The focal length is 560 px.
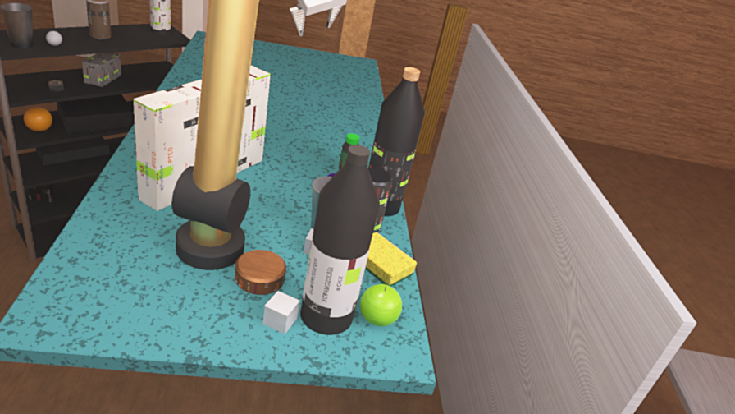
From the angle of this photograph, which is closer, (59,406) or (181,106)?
(181,106)

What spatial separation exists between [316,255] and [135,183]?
20.29 inches

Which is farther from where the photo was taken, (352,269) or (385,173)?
(385,173)

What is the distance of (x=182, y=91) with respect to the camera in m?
1.038

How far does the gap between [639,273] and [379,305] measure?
420mm

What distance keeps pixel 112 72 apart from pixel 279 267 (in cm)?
134.1

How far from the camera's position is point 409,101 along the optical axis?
1.074 meters

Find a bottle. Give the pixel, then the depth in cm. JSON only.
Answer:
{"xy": [340, 246], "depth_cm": 79.6}

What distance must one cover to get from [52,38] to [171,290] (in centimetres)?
120.8

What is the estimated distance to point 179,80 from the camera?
1585mm

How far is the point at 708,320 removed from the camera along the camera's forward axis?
2.433 metres

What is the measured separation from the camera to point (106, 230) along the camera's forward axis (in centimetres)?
100.3

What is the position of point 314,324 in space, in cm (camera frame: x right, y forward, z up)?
(-8.3, 88.6, -18.4)

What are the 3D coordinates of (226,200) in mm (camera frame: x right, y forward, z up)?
(-226, 903, 11)

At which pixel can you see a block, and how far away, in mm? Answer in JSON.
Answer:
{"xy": [280, 312], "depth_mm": 860}

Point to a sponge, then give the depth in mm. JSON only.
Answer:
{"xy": [388, 262], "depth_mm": 1026}

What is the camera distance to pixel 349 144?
1291 mm

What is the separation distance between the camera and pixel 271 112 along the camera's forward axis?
1.519 metres

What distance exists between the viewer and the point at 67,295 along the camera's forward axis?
2.832 feet

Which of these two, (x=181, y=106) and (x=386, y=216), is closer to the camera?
(x=181, y=106)

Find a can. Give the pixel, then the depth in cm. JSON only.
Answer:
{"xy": [260, 272], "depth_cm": 93.4}
